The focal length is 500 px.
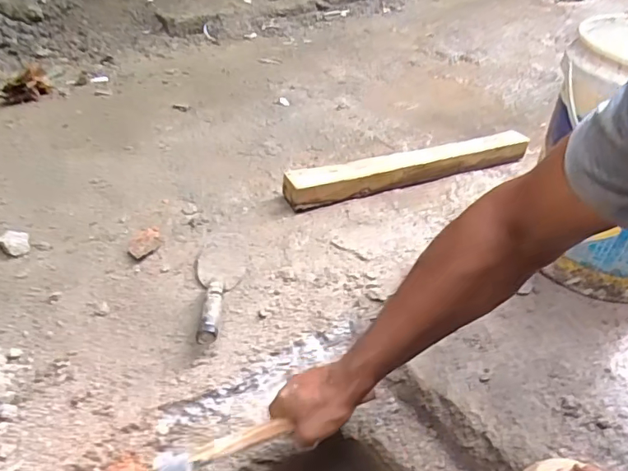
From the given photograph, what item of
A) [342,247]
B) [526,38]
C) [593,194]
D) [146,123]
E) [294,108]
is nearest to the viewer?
[593,194]

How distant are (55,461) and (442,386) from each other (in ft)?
1.610

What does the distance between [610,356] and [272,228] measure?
588mm

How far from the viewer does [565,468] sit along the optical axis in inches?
22.69

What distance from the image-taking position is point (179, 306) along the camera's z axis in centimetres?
78.3

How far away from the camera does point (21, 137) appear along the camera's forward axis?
1146 mm

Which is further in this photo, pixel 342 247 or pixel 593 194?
pixel 342 247

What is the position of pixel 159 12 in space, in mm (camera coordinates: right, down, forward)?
(-494, -711, 1600)

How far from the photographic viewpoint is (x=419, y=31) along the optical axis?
1.995 m

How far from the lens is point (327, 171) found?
0.997 m

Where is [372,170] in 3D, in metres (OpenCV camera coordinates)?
(0.119, -0.132, 1.023)

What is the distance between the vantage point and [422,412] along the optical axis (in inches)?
27.56

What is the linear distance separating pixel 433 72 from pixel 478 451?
1.346m

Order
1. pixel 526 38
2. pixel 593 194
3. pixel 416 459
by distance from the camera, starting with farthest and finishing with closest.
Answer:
pixel 526 38
pixel 416 459
pixel 593 194

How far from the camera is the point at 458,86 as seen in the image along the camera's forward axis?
156.7cm

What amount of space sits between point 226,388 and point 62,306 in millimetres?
296

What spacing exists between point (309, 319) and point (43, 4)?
1.320 metres

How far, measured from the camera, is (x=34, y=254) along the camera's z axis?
858mm

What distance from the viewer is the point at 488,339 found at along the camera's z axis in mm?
752

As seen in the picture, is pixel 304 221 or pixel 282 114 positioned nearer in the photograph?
pixel 304 221

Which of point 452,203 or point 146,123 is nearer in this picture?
point 452,203

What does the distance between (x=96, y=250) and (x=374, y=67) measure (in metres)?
1.094

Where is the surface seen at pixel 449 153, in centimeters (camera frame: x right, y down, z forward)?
(29.8, -17.9, 109.9)
